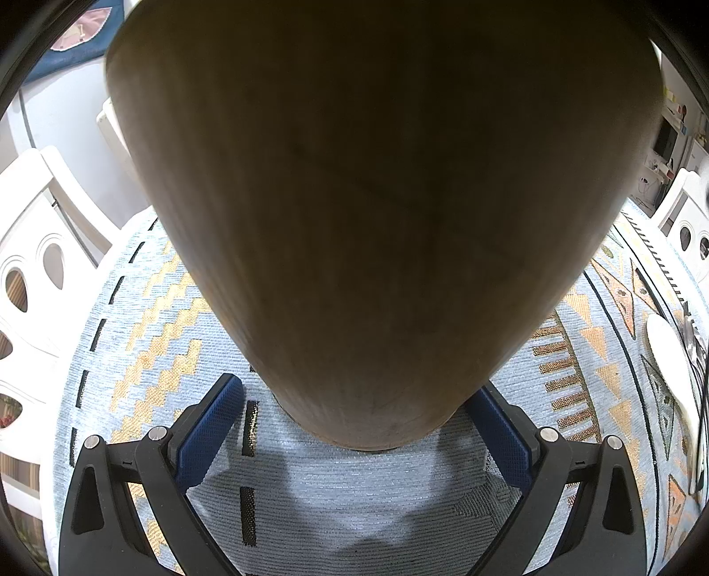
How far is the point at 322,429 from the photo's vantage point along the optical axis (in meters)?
0.091

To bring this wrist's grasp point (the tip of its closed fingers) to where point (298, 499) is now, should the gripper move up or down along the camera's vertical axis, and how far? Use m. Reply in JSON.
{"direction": "down", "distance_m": 0.051}

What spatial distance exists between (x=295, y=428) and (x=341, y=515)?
0.045 m

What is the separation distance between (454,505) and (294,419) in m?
0.081

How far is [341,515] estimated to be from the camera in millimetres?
84

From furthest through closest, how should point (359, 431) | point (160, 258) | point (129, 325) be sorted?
point (160, 258) > point (129, 325) > point (359, 431)

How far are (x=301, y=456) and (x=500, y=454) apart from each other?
0.081m

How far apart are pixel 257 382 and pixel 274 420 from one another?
21 mm

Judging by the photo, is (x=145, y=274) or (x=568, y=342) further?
(x=145, y=274)

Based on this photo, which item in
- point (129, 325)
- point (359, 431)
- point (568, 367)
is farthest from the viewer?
point (129, 325)

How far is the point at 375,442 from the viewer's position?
0.303ft

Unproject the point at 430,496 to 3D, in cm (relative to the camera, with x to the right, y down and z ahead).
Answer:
(3.4, 8.5, 8.7)

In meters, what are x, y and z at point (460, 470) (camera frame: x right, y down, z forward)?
(0.048, 0.077, 0.093)

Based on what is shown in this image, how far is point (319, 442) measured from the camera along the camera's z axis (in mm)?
105

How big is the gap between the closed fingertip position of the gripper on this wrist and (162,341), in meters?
0.114

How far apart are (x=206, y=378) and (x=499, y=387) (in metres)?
0.147

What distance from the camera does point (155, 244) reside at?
0.620ft

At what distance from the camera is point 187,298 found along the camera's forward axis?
0.154m

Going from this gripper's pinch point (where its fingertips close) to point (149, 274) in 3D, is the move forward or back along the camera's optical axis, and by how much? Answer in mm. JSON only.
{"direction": "forward", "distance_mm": 37}

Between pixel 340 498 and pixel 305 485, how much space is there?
0.016 m

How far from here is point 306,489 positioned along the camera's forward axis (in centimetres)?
9.2

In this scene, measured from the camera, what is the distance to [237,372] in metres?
0.125

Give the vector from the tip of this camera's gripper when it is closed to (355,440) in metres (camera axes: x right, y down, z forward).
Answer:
(0.002, 0.020, -0.038)

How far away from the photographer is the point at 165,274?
167 mm

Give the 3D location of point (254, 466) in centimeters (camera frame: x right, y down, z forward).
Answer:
(-4.2, 7.6, 9.7)

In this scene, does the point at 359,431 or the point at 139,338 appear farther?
the point at 139,338

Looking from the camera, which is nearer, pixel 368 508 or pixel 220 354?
pixel 368 508
